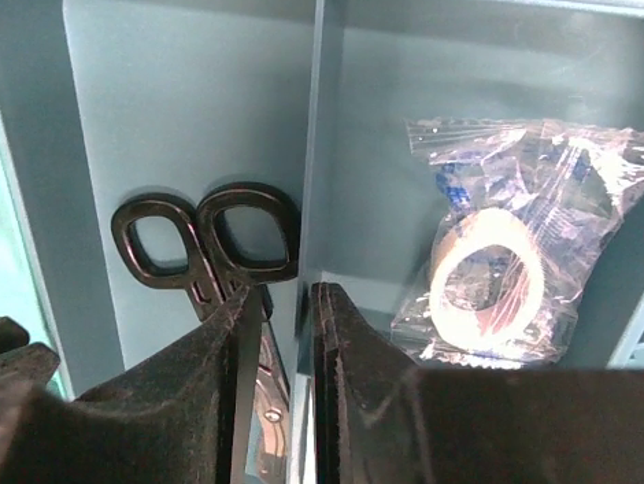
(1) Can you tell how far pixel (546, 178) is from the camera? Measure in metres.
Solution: 0.117 m.
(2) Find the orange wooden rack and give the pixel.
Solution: Orange wooden rack not found.
